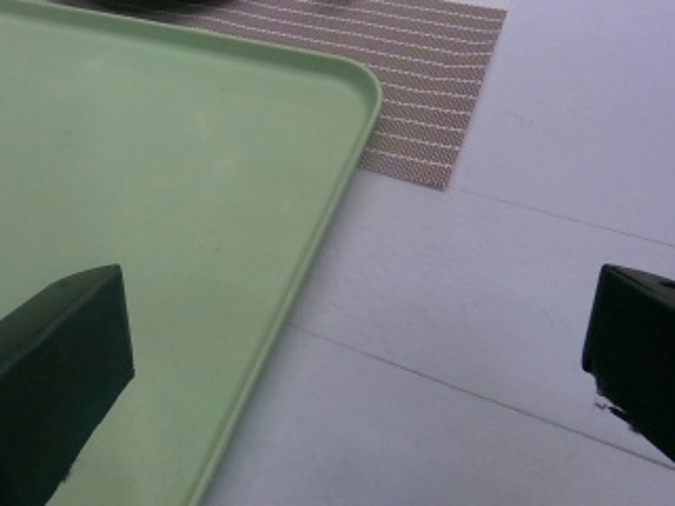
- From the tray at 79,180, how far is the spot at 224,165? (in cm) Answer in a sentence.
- The actual distance between the tray at 79,180 and the spot at 224,165 is close to 7.8 cm.
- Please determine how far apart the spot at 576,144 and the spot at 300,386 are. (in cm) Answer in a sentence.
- The Euclidean distance from the spot at 576,144 to the spot at 300,386 measures 17.9 cm.
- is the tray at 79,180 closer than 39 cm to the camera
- Yes
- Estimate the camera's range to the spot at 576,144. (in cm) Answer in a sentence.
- The camera depth at the spot at 576,144 is 23.4 cm.
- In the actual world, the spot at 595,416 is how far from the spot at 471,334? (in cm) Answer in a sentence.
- The estimated distance from the spot at 471,334 to the spot at 595,416 is 5.1 cm.
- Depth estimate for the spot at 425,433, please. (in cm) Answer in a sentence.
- Looking through the camera, the spot at 425,433 is about 16.8 cm away.
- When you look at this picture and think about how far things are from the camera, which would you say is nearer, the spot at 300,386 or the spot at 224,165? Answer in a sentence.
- Of the spot at 300,386 and the spot at 224,165, nearest the camera position is the spot at 300,386.
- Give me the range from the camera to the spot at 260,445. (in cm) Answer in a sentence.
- The spot at 260,445 is at a depth of 16.8 cm.
